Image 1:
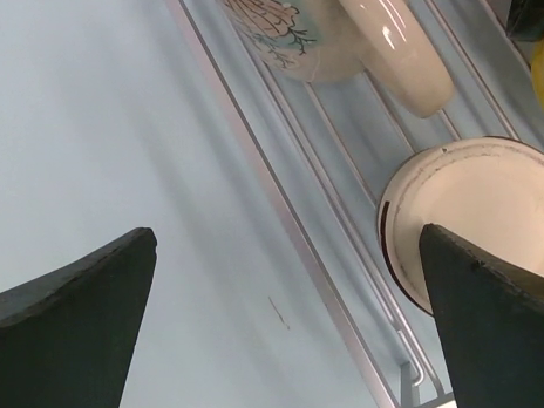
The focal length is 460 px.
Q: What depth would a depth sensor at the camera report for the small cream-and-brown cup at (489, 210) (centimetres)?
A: 15.1 centimeters.
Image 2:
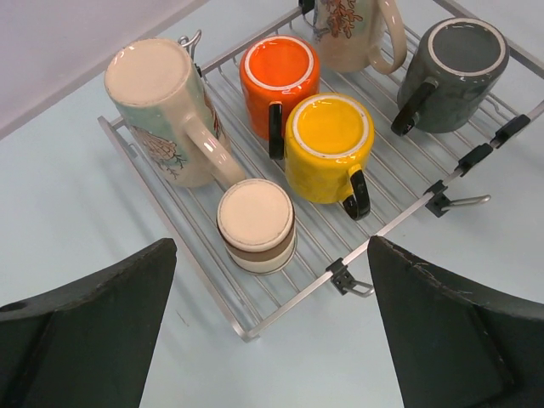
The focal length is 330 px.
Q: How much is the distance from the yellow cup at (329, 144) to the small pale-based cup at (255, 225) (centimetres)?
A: 10.0 centimeters.
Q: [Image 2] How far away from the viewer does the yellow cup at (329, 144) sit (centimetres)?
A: 30.0 centimeters.
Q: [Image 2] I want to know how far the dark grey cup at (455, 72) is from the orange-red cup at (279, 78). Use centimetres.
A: 16.8 centimeters.
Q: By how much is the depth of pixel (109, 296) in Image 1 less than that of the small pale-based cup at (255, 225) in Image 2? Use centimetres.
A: 15.4 centimeters.
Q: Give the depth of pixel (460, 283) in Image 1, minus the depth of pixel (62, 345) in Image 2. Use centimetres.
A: 3.1 centimeters.
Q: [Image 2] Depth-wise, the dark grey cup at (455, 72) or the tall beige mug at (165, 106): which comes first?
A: The tall beige mug.
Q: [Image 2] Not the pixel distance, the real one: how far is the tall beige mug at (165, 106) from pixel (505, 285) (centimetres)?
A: 39.7 centimeters.
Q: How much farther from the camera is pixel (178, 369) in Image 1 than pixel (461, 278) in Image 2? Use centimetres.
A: 23.0 centimeters.
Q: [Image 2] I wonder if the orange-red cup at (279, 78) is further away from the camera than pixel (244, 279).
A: No.
